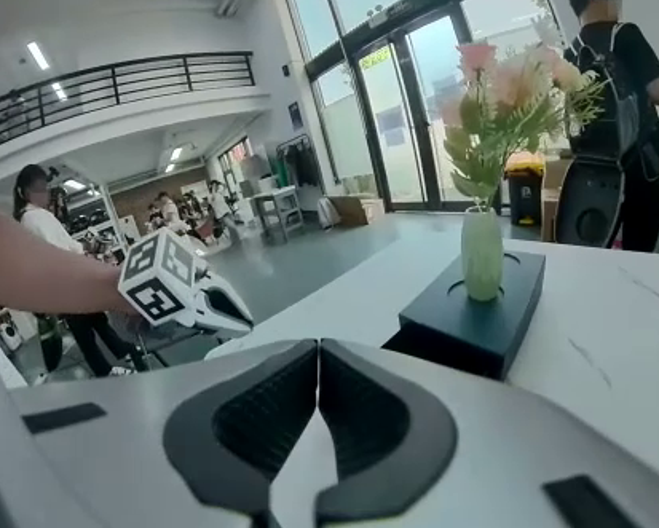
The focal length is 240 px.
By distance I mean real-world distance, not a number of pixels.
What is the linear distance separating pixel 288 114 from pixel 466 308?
4.585 m

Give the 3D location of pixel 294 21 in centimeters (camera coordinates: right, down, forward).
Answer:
(-59.6, -418.6, 291.4)

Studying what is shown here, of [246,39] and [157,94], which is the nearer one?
[157,94]

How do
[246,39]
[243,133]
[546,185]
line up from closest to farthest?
[546,185]
[246,39]
[243,133]

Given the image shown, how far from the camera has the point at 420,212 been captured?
330.0 cm

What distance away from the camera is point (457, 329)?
282 mm

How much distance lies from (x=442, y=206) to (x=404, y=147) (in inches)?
38.18

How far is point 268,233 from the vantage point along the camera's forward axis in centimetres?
427.1

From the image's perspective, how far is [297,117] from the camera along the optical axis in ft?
12.139

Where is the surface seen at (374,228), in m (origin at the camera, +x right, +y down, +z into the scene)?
(0.611, -0.470, 3.234)

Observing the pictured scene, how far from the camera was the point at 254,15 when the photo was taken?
308.1cm

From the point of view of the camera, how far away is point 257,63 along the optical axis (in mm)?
3695

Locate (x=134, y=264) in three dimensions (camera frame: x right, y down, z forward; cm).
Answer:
(-22.2, 0.7, 23.2)

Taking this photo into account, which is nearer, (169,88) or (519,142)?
(519,142)

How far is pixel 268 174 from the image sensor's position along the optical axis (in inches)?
176.73

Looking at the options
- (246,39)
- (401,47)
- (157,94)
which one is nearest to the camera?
(401,47)

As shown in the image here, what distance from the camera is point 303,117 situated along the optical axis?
3.600 m

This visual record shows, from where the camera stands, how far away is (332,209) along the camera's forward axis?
3.743 m

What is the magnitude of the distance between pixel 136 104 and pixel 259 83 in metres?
2.429

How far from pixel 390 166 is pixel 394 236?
1.215 m

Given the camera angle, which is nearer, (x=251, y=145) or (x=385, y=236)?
(x=385, y=236)

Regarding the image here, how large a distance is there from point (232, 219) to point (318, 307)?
16.153 ft

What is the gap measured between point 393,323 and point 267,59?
5138 millimetres
